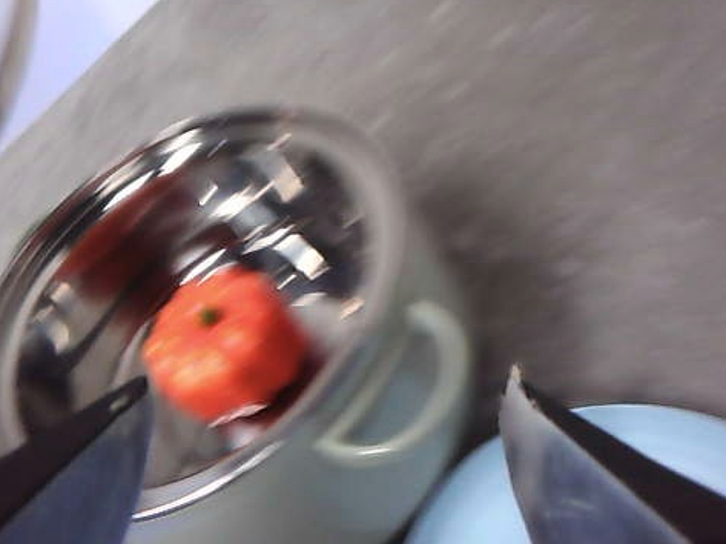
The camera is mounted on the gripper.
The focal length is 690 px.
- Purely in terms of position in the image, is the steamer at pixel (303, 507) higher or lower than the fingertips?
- Lower.
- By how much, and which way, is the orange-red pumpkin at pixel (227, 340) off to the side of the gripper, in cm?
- Left by 4.9 centimetres.
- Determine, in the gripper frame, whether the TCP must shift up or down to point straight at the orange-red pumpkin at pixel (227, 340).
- Down.
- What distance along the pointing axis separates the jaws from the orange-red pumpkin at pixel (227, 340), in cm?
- About 18.7 centimetres.
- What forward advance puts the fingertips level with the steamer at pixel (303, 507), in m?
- About 0.110 metres.
